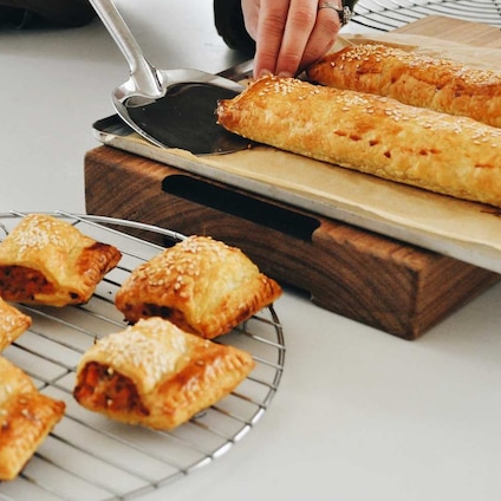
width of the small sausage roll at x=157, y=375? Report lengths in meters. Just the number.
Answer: 0.058
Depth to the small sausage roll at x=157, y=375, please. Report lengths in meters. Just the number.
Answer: 0.834
